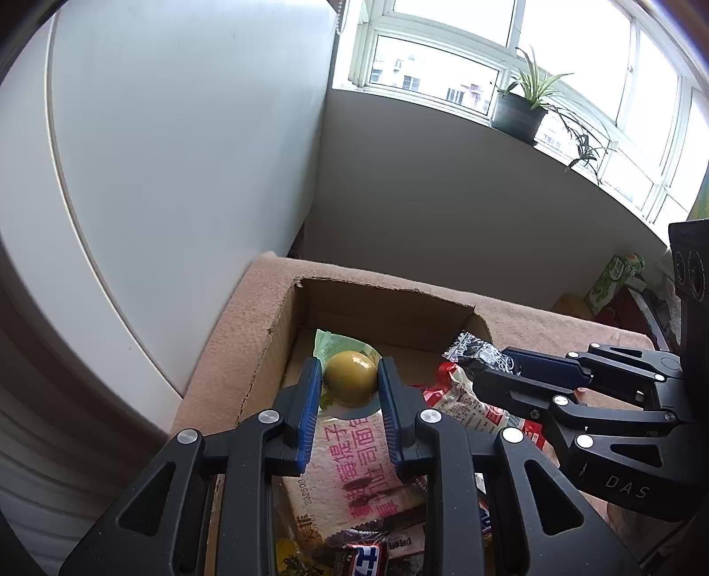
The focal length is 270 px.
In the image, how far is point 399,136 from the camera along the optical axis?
0.568 meters

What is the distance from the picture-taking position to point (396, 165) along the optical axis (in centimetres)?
61.8

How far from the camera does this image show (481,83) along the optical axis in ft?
3.083

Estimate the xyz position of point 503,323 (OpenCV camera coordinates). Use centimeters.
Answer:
(19.3, 3.6, 30.2)

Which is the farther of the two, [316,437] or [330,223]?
[330,223]

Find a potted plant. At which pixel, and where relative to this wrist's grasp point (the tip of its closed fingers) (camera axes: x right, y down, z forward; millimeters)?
(519, 110), offset (424, -492, 334)

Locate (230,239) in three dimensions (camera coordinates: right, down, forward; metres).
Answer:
(-0.125, -0.058, 0.264)

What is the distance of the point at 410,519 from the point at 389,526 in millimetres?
16

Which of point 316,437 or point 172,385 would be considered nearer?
point 316,437

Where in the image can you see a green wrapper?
[332, 344]

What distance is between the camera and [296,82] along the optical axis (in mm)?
311

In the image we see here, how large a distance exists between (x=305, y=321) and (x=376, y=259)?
1.958 feet

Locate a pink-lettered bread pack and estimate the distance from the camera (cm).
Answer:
(354, 466), 13.9 cm

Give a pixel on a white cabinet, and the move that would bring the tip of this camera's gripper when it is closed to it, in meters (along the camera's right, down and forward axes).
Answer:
(177, 155), offset (-0.115, -0.128, 0.008)

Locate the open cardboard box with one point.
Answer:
[270, 353]

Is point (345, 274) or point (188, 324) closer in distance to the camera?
point (188, 324)

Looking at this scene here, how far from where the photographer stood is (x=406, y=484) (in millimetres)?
135

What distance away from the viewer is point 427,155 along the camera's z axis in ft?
1.938

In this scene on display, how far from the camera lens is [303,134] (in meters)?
0.440

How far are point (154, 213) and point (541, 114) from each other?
803 millimetres

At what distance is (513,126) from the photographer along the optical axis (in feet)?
1.659

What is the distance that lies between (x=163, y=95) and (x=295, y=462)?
0.193m

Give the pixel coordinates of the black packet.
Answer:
(469, 347)
